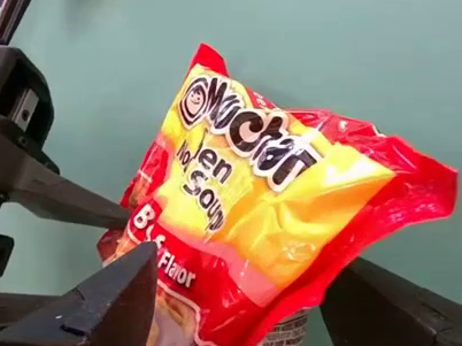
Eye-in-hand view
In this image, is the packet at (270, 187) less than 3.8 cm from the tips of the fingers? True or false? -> True
